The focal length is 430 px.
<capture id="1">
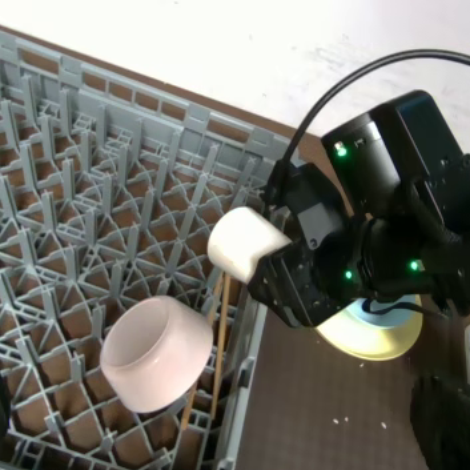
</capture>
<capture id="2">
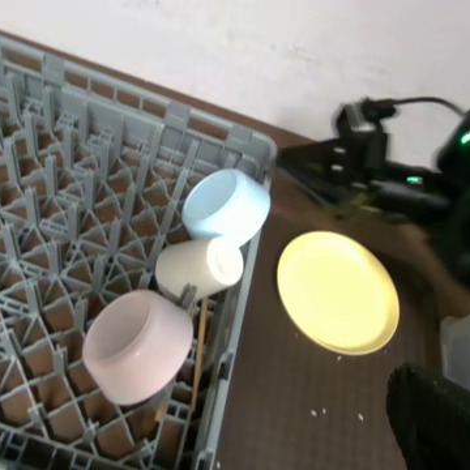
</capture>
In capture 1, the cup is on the left.
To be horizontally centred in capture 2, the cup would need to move right.
